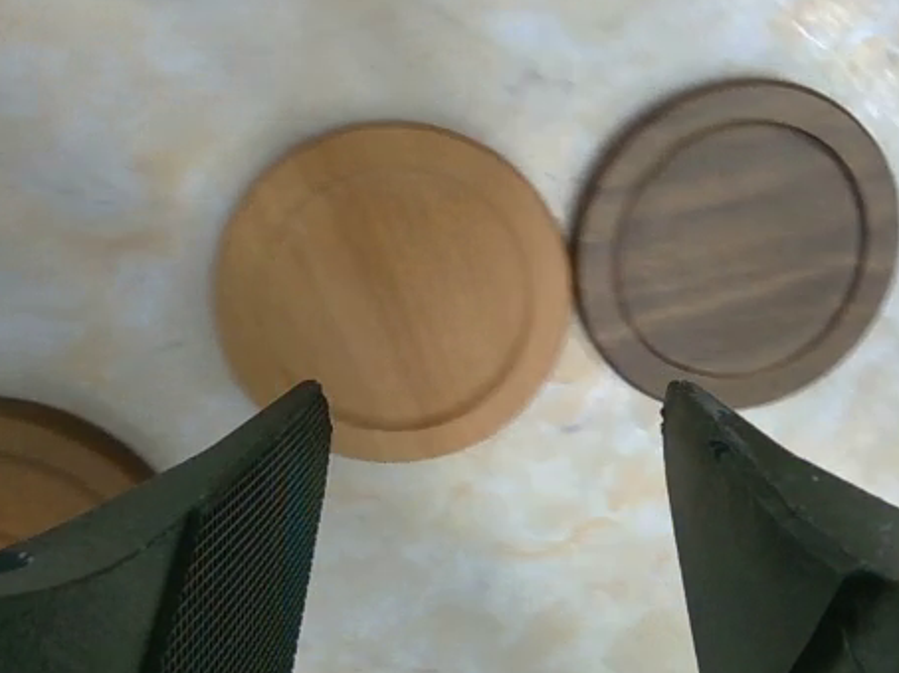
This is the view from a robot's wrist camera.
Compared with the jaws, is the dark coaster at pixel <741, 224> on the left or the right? right
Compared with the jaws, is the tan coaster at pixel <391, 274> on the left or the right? left
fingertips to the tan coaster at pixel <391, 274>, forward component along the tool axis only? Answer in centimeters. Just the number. 6.2
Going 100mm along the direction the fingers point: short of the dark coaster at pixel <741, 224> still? nope
